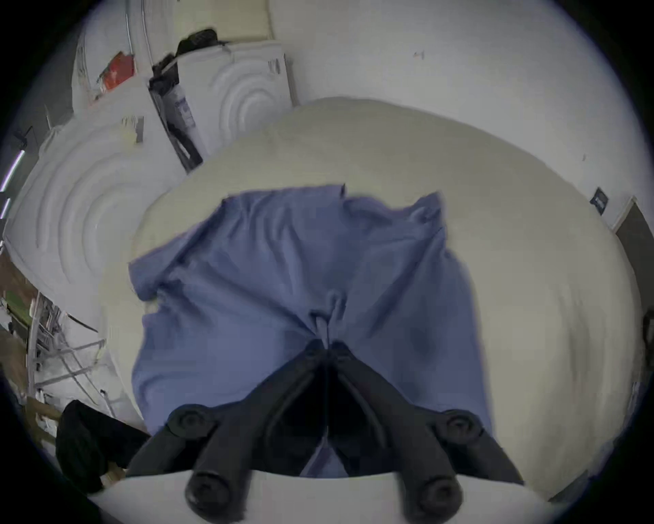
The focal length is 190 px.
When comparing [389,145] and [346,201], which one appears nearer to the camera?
[346,201]

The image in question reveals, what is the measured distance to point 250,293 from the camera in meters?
0.179

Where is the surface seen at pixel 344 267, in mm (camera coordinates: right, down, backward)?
(16, 5, -189)

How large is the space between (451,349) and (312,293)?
0.136 m

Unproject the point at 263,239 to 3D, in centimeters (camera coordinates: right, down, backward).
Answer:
(-7.4, -2.7, -21.4)

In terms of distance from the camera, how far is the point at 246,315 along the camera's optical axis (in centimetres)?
16.8

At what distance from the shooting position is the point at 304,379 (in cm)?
7.4

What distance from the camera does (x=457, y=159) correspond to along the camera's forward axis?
1.005ft

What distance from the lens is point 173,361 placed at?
0.475 feet

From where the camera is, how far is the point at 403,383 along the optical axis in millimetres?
130

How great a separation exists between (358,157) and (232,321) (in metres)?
0.316

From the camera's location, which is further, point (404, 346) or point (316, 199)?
point (316, 199)

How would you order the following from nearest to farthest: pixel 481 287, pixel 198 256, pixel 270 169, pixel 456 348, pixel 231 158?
pixel 456 348 < pixel 481 287 < pixel 198 256 < pixel 270 169 < pixel 231 158

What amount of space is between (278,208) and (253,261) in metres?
0.081

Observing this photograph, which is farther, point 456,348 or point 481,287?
point 481,287

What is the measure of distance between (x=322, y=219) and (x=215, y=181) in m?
0.267

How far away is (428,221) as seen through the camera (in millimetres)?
210

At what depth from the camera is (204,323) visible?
167 mm

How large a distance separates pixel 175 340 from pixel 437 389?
260 mm

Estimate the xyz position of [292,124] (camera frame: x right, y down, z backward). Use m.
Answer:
(-0.105, -0.412, -0.476)

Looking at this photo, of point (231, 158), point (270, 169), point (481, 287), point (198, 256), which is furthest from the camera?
point (231, 158)

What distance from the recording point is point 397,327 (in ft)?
0.503

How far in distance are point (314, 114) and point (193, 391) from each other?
0.744 metres
